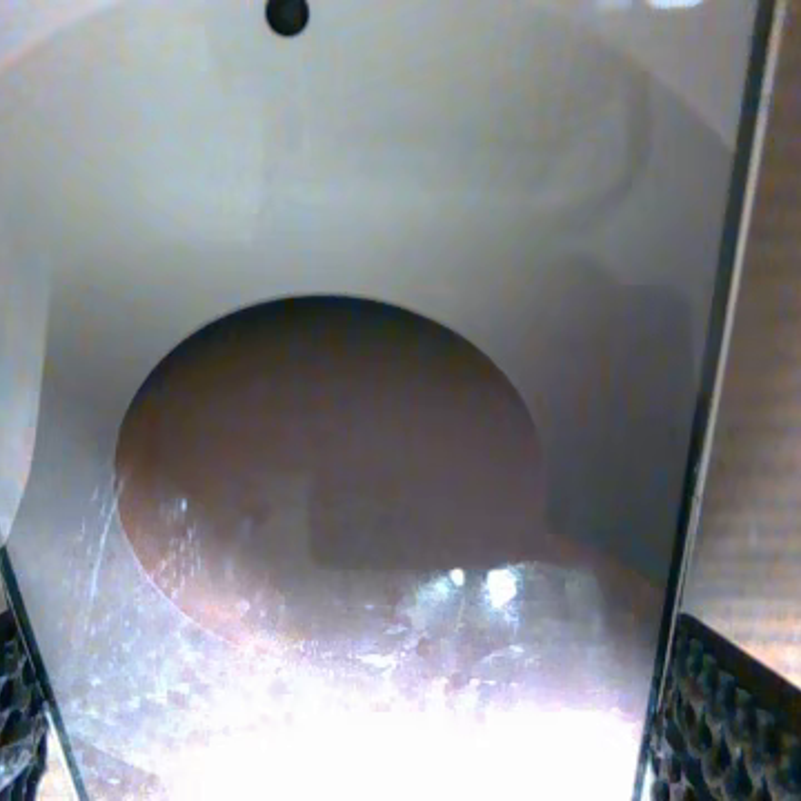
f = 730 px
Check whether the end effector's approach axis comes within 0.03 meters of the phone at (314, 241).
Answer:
No
